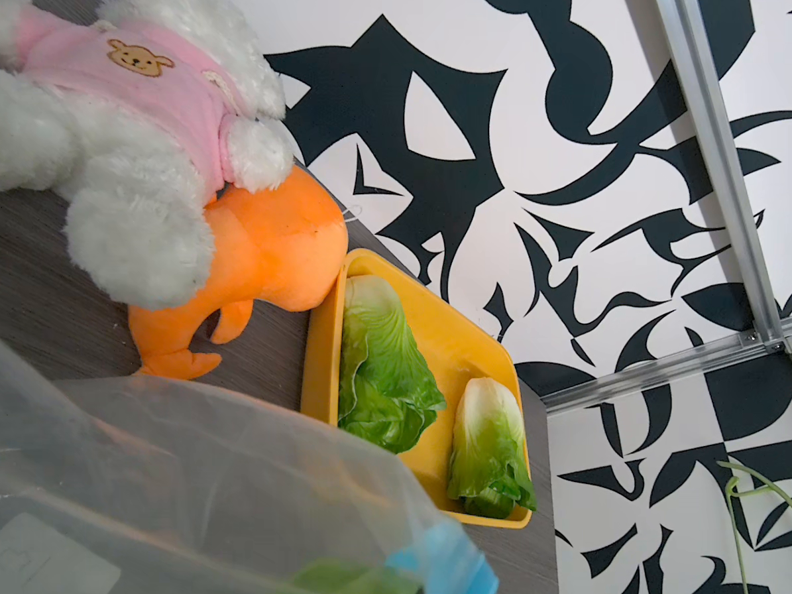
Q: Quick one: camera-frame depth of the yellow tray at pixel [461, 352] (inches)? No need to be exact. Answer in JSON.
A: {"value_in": 25}
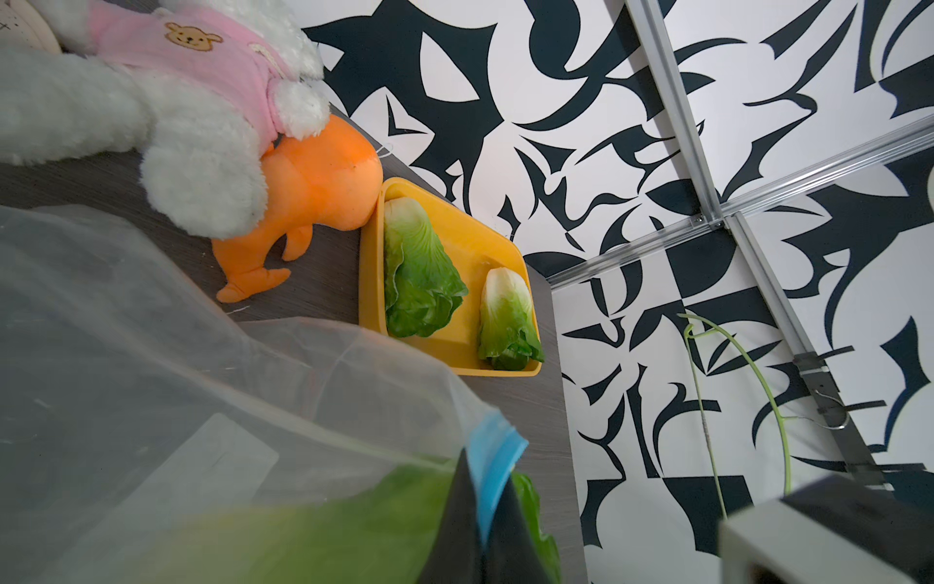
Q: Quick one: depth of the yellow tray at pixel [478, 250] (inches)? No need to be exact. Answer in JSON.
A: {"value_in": 24}
